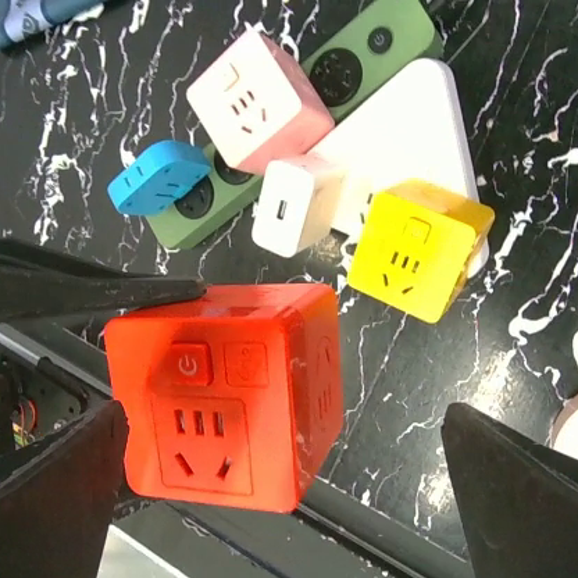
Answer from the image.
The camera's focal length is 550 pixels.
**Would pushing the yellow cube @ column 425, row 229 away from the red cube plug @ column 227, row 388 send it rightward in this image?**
Yes

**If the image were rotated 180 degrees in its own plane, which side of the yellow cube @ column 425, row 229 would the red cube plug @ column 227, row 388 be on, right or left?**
Right

